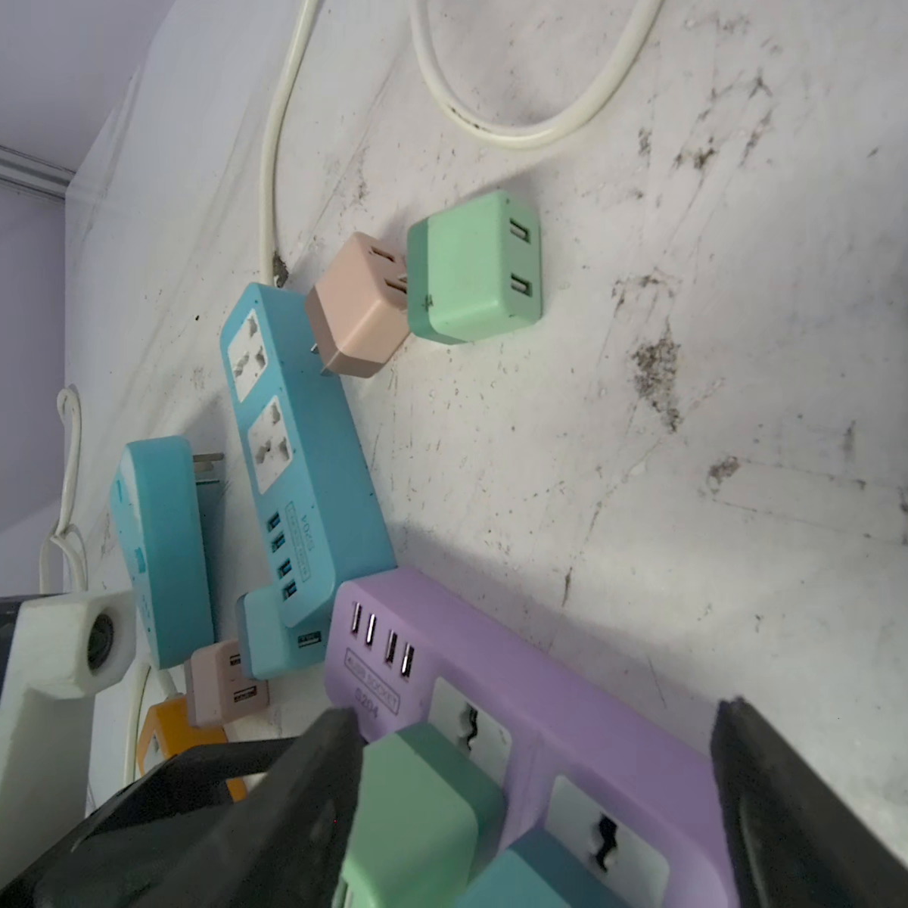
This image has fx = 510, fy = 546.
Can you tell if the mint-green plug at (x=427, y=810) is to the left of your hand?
yes
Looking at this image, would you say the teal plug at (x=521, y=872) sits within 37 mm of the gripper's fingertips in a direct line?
no
